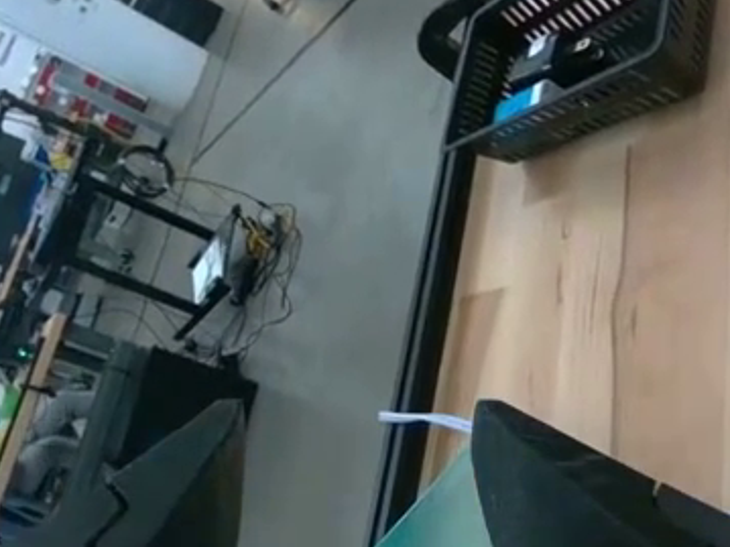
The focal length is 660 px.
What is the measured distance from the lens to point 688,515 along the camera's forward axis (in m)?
0.069

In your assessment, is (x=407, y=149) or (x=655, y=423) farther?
(x=407, y=149)

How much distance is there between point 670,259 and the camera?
1.089ft

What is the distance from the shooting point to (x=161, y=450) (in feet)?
0.263

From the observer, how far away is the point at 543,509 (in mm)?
82

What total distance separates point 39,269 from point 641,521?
3183 millimetres

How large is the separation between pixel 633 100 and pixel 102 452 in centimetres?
252.9

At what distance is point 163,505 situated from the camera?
0.213 ft

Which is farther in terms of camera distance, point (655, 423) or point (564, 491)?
point (655, 423)

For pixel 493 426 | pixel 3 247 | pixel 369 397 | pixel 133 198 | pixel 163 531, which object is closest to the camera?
pixel 163 531

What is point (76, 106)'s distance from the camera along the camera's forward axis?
4.741 meters

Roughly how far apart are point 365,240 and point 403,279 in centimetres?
36.3

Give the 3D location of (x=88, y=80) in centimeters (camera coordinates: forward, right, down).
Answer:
(477.6, -205.3, -143.2)

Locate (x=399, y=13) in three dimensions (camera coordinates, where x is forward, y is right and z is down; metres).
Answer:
(3.034, 0.144, -1.158)

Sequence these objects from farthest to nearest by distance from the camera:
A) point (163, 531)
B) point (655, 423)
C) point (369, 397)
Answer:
point (369, 397) → point (655, 423) → point (163, 531)

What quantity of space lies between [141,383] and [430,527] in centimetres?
238.6

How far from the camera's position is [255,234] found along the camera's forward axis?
10.278ft

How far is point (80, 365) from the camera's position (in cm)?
298.7

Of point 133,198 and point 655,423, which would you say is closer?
point 655,423

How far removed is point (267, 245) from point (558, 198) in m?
2.777

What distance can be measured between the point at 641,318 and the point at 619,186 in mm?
84

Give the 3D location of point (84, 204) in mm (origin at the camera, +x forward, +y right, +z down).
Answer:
(2983, -1313, -324)

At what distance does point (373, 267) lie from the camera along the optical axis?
2.337 metres
